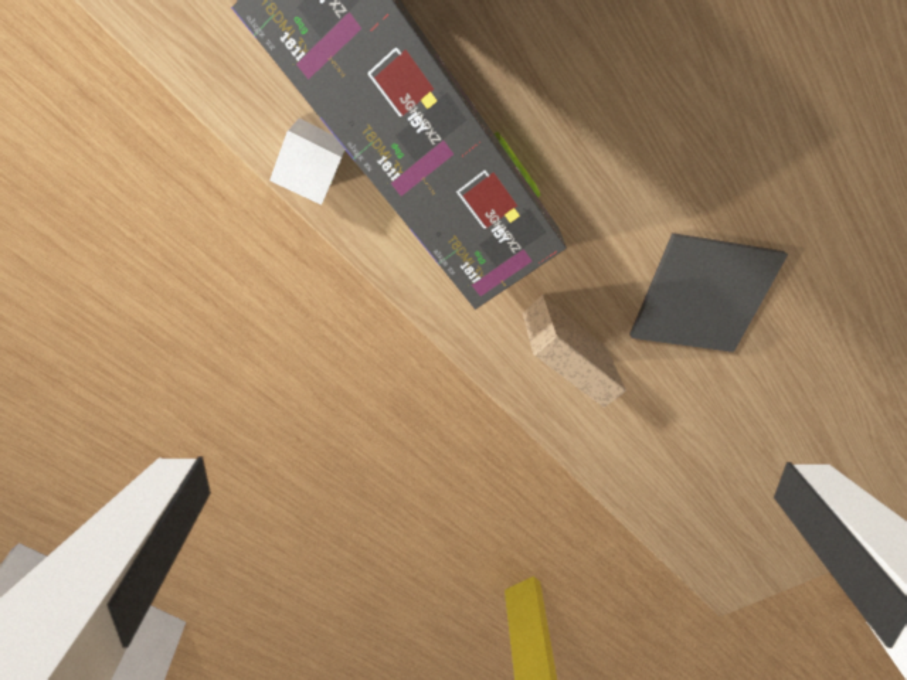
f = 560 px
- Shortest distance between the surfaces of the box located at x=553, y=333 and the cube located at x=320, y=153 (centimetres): 14.5 centimeters
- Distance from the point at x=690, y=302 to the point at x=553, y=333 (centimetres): 10.6 centimeters
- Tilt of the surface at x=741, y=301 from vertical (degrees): 90°
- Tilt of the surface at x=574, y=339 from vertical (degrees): 0°
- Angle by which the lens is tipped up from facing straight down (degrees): 34°
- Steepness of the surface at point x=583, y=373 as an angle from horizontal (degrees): 0°
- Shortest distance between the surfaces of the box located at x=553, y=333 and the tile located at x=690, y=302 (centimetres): 1.7 centimeters
